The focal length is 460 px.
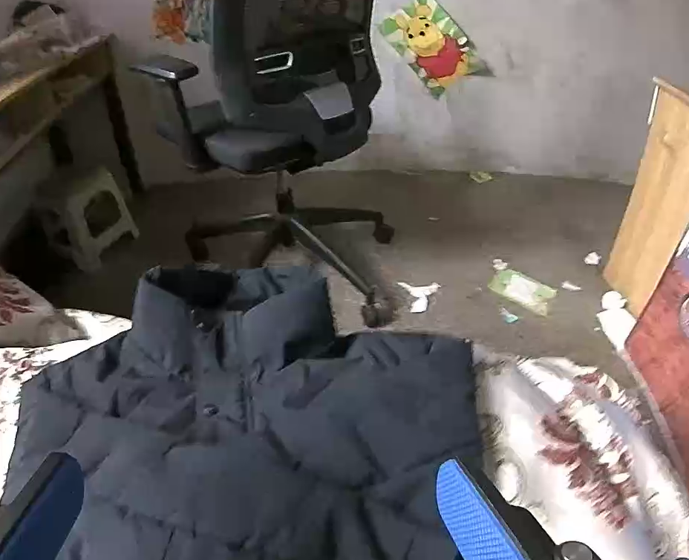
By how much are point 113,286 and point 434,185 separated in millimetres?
1272

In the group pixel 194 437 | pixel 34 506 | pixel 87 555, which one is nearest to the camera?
pixel 34 506

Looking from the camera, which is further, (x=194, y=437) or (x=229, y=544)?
(x=194, y=437)

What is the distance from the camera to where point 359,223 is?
158.9 cm

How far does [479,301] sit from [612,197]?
3.732 feet

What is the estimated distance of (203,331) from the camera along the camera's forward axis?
1.584 ft

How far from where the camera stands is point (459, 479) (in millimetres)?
102

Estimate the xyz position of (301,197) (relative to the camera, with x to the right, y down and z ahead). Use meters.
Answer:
(-0.158, -0.311, 1.712)

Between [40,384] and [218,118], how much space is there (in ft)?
2.525

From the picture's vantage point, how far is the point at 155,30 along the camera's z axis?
141.9cm

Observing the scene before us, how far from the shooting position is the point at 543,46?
156.1cm

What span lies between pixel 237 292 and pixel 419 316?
0.799 metres

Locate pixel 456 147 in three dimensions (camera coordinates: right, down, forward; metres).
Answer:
(0.486, -0.562, 1.854)

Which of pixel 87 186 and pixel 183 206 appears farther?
pixel 183 206

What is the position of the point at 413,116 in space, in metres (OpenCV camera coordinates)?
(0.298, -0.658, 1.763)

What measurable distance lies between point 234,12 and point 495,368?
716 millimetres

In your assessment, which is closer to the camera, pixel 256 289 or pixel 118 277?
pixel 256 289

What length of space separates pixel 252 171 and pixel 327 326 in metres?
0.560

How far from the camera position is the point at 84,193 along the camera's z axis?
1.301 m

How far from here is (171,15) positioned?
1.395m

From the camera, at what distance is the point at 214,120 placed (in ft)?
3.301

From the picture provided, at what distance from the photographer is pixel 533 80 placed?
1.659m

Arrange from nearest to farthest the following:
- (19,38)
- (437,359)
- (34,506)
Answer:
1. (34,506)
2. (437,359)
3. (19,38)
